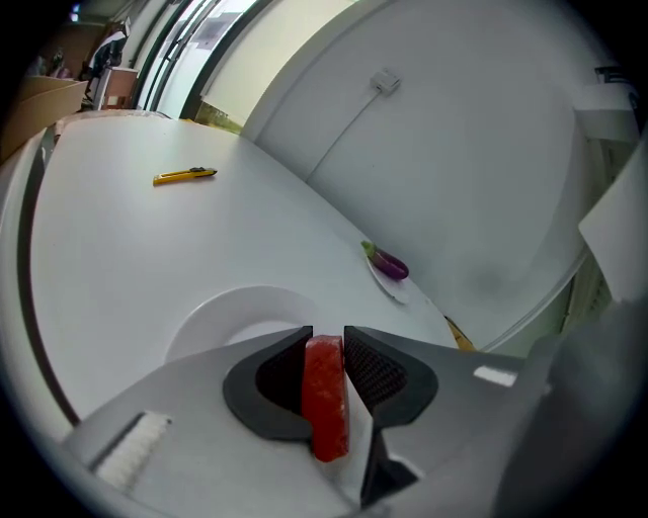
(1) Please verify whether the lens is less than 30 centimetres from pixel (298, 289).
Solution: Yes.
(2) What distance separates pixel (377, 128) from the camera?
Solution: The camera is 42.3 centimetres from pixel (377, 128).
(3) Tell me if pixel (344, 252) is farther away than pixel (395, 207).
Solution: No.
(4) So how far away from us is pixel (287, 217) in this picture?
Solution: Looks like 25.3 centimetres.
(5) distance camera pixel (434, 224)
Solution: Estimated at 52.8 centimetres.
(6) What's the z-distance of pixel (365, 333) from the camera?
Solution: 8.4 centimetres or so.
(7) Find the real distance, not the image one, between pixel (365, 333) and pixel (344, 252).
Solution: They're about 22.4 centimetres apart.
